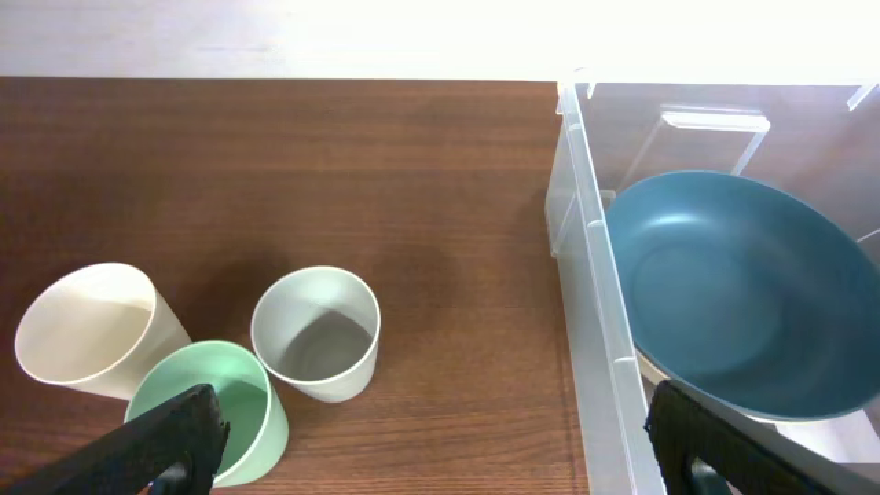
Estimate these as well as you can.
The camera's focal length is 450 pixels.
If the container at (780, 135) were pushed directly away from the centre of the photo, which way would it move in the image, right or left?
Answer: right
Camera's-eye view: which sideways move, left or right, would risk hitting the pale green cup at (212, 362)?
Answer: left
